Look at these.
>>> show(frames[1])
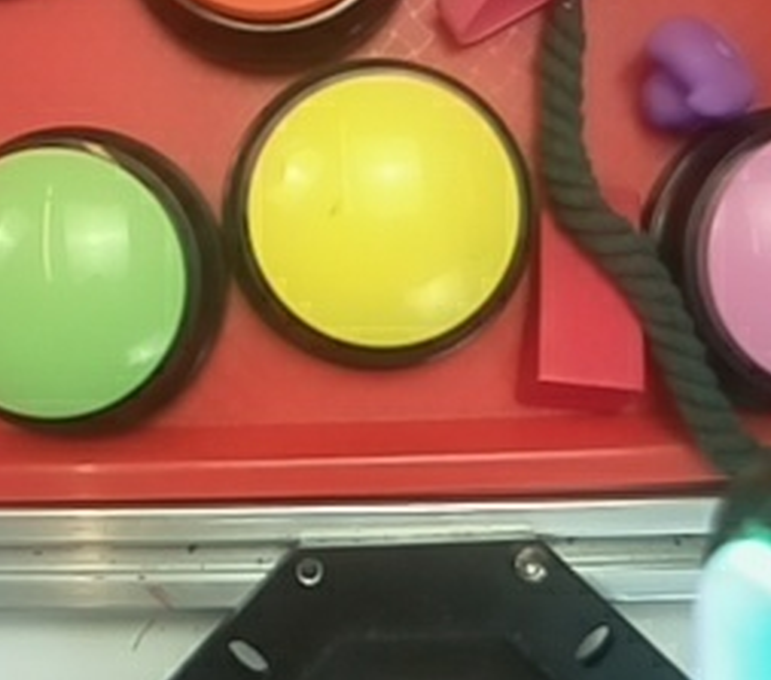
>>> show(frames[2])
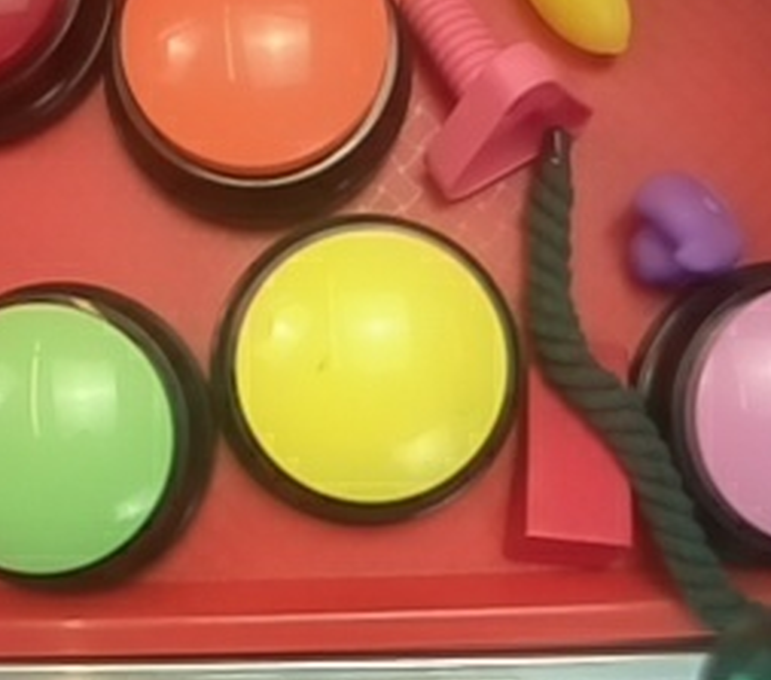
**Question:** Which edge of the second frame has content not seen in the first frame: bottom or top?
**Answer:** top

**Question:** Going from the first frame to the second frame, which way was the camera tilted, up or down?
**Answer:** up

